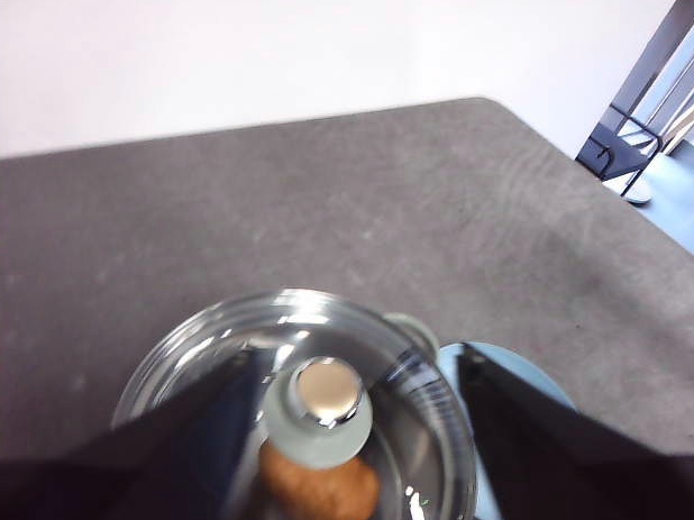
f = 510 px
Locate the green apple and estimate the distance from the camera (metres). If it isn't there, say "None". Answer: None
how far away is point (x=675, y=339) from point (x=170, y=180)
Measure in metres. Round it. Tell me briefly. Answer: Looks like 0.74 m.
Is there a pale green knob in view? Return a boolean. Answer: true
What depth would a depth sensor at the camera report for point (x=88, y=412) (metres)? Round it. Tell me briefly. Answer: Close to 0.46 m.
